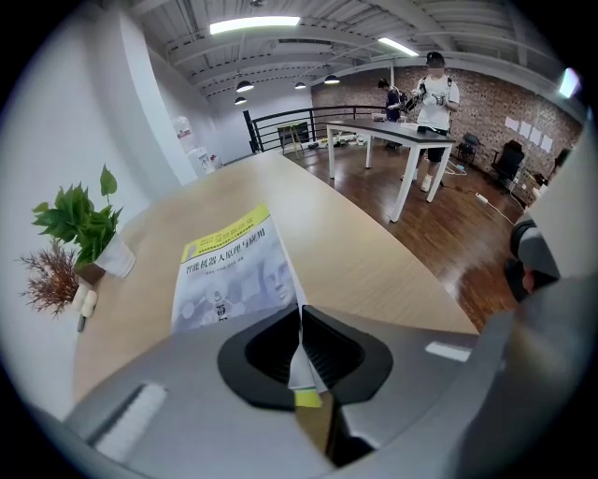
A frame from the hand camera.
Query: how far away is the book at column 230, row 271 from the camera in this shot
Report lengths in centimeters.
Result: Roughly 18.0 centimeters.
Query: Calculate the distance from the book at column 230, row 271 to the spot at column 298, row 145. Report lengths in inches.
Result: roughly 142.0 inches
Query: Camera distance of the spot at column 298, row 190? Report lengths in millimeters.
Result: Around 320 millimeters.
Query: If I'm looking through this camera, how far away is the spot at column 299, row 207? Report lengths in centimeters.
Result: It's about 27.3 centimeters away.
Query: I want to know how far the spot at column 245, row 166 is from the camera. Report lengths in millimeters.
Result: The depth is 535 millimeters.
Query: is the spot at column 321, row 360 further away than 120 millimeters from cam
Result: No.
